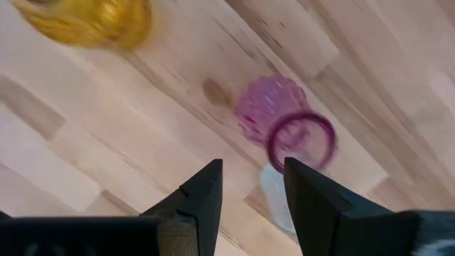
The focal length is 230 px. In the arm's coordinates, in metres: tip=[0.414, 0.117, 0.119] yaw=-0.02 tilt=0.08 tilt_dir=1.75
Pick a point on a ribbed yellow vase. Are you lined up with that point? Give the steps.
Ribbed yellow vase: pixel (89, 23)
Going straight down, the gripper lands at: (244, 112)
Error right in the image: about -0.089 m
Error up in the image: about 0.068 m
Image right, in the arm's axes = (cos(yaw), sin(yaw)) = (cos(-0.02), sin(-0.02)) = (1.000, -0.020)
Image up, in the arm's axes = (-sin(yaw), cos(yaw)) = (0.020, 1.000)
Move = error right * image right + error up * image up = -0.089 * (1.000, -0.020) + 0.068 * (0.020, 1.000) = (-0.088, 0.070) m
Goal = tip + move = (0.414, 0.117) + (-0.088, 0.070) = (0.326, 0.187) m
Length of the move = sqrt((-0.088)^2 + 0.070^2) = 0.112 m
Lined up (within 0.02 m)? 0.112 >= 0.02, so no
